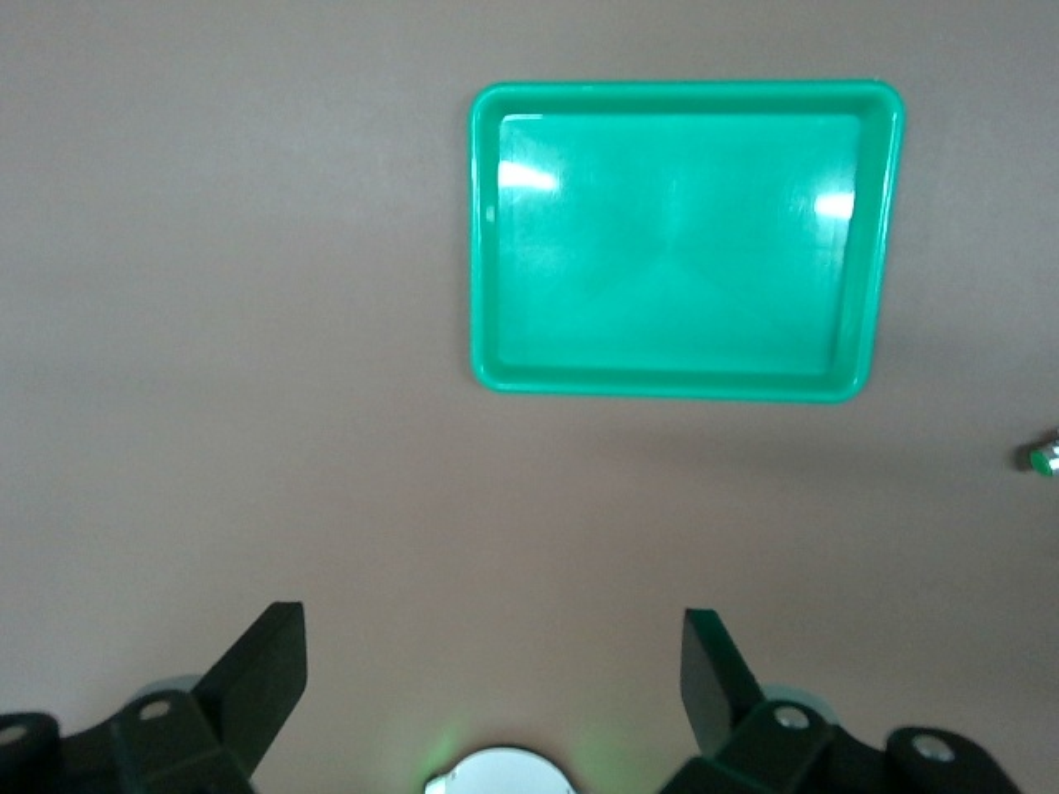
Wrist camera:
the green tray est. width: 34 cm.
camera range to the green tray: 54 cm.
